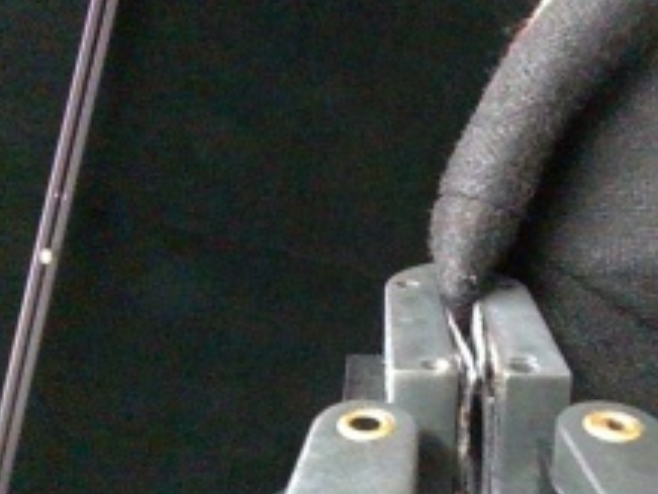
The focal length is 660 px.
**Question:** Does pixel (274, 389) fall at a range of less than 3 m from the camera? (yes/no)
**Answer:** yes

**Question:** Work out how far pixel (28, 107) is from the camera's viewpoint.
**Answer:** 1.15 m

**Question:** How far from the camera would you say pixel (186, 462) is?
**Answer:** 1.38 m

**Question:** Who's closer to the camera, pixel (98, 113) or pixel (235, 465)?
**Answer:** pixel (98, 113)

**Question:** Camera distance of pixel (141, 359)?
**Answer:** 1.30 m

